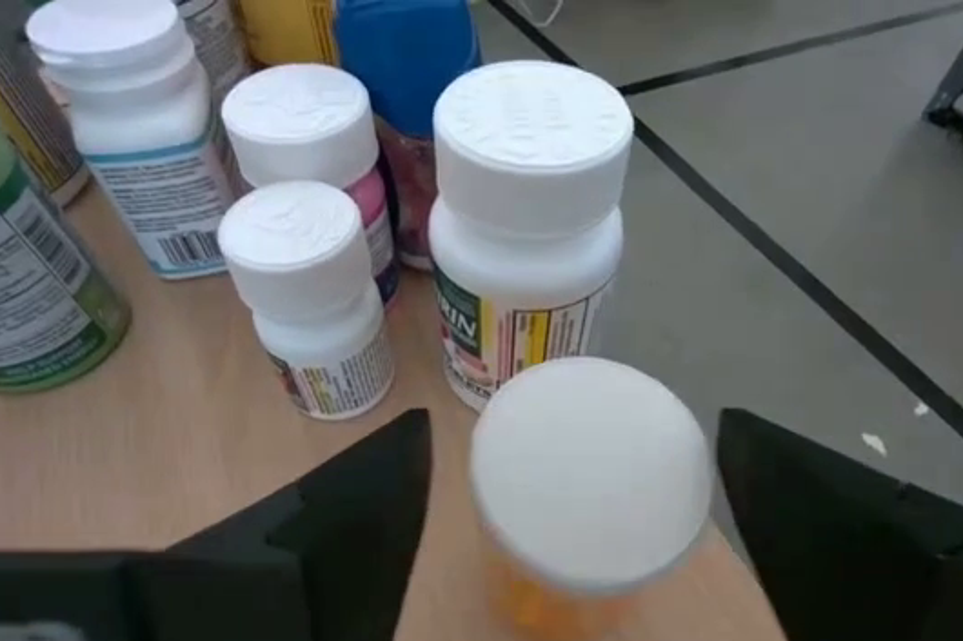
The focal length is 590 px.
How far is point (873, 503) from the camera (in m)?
0.067
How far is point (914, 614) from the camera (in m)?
0.060
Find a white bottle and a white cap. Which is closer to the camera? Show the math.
White bottle: at (111, 44), depth ≈ 15.9 cm
White cap: at (593, 471), depth ≈ 10.6 cm
Compare the depths: 10.6 < 15.9
Closer to the camera: white cap
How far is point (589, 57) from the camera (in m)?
2.244
